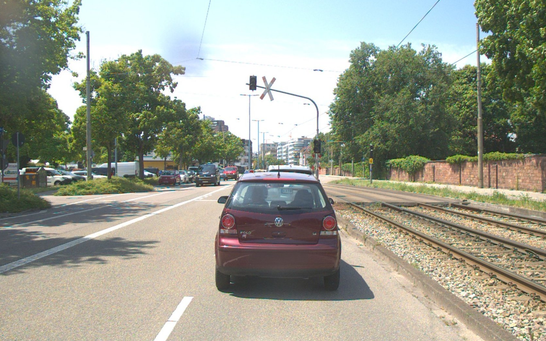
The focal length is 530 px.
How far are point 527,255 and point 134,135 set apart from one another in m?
43.4

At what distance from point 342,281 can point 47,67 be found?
18481mm

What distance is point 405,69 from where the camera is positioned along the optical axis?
68487mm

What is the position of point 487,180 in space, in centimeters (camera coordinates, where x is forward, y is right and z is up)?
(3601, 1480, -67)

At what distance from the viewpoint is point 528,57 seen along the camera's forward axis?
70.7ft

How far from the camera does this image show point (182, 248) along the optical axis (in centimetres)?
1026

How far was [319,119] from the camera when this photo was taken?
2927cm

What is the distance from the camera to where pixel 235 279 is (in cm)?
619

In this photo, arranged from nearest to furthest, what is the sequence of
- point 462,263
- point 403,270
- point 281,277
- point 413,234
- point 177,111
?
point 281,277 < point 403,270 < point 462,263 < point 413,234 < point 177,111

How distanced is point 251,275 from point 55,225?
10.2m

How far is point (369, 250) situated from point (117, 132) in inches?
1298

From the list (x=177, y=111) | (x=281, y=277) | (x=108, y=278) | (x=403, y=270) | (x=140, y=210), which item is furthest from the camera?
(x=177, y=111)

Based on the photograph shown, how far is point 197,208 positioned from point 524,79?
1737 centimetres

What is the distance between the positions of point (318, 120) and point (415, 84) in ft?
139

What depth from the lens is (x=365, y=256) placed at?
949cm

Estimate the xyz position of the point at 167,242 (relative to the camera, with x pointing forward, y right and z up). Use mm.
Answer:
(10877, -2168, -1427)

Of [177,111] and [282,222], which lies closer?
[282,222]

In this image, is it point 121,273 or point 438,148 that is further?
point 438,148

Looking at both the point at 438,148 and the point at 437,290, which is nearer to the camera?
the point at 437,290

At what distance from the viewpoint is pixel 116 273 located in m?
7.64

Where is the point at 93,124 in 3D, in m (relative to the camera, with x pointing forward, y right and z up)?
(38.92, -13.23, 3.28)

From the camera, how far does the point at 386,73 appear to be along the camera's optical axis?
225ft

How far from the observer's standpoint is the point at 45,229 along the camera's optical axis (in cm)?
1369
